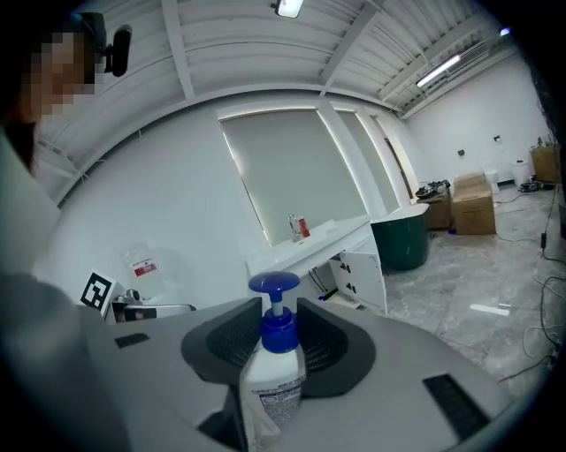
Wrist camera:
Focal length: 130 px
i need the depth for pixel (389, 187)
216.4 centimeters

